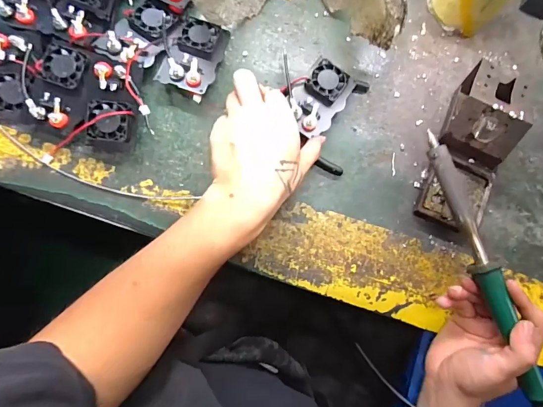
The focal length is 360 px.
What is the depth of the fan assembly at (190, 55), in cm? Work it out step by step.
Edge pixels: (207, 22), (180, 89)
Actual size ~ 8.1 cm
Apparent size = sqrt((207 - 180)**2 + (89 - 22)**2) = 72 px
Depth = focal length * actual size / apparent size = 360 * 8.1 / 72 = 40.5 cm
